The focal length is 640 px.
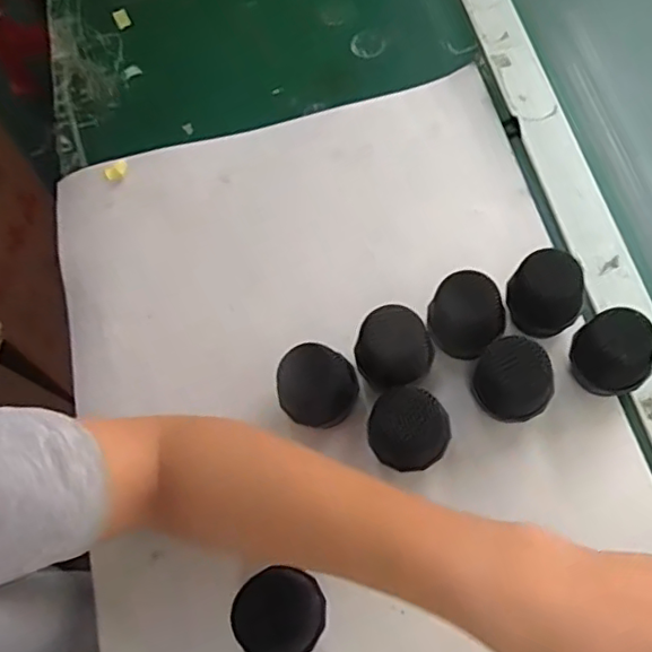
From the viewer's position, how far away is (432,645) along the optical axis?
0.357m

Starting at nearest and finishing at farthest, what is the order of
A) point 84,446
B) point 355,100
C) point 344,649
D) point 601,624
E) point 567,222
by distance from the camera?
point 601,624, point 84,446, point 344,649, point 567,222, point 355,100

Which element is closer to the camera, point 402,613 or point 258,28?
point 402,613

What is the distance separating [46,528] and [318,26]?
0.448 meters

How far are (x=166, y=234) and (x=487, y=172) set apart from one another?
24.2 cm

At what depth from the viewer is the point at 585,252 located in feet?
1.451

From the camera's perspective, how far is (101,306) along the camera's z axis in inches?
18.61

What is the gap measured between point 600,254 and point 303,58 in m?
0.292

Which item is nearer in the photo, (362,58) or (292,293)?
(292,293)

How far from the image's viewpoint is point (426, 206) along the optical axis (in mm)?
467

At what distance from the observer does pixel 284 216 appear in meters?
0.489

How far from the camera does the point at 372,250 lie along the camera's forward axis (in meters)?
0.462

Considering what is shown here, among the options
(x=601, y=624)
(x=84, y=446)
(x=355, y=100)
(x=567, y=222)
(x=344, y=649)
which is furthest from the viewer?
(x=355, y=100)

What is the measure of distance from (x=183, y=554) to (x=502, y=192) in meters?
0.326

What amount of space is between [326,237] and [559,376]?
0.637 ft

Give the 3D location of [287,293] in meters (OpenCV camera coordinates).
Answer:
(-0.026, -0.023, 0.467)

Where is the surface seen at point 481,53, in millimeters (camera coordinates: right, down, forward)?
(128, -220, 516)

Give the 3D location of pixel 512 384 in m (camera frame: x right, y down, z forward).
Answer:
(0.109, 0.034, 0.362)

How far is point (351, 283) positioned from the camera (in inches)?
18.04

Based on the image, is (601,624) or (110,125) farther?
(110,125)

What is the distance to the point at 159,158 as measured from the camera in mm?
526

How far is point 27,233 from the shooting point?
3.338 feet

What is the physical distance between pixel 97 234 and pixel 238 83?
0.172 m
